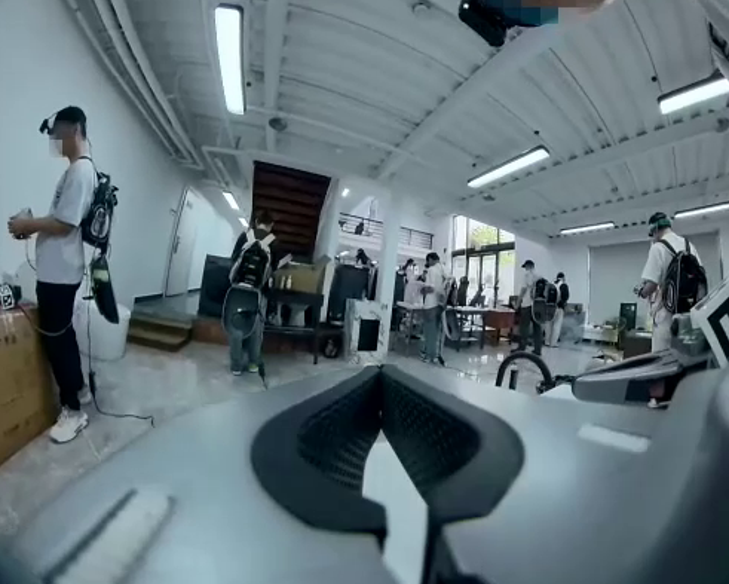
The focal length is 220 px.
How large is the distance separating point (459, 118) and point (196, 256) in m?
5.723

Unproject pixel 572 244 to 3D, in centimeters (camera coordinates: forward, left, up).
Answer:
(437.3, -539.6, 106.5)

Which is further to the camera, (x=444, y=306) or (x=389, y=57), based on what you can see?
(x=444, y=306)

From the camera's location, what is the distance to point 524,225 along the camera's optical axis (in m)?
4.240

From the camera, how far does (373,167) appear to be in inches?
130.60

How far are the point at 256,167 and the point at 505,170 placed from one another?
3.760 m

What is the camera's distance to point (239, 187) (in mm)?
4194

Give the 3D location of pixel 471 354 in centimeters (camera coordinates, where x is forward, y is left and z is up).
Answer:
(373.8, -188.0, -115.8)

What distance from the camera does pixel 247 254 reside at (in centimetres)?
194.2

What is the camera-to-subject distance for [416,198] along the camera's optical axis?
368.9cm

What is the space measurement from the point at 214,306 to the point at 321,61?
3313 mm

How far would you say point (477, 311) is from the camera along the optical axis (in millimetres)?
4100

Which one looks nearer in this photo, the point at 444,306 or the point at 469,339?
the point at 444,306

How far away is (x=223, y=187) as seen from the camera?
395.7 centimetres

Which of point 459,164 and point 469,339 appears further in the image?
point 469,339

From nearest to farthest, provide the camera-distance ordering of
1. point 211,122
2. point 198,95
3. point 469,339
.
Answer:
point 198,95 → point 211,122 → point 469,339

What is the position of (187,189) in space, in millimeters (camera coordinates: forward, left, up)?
(3421, 3427, 1826)

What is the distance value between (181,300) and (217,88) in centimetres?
383.5

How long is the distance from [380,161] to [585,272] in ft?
18.774

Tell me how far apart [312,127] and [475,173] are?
8.424 feet

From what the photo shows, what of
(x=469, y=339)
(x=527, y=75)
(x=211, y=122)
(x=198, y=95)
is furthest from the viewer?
(x=469, y=339)

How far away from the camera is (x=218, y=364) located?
2.260 metres

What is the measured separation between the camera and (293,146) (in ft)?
9.415
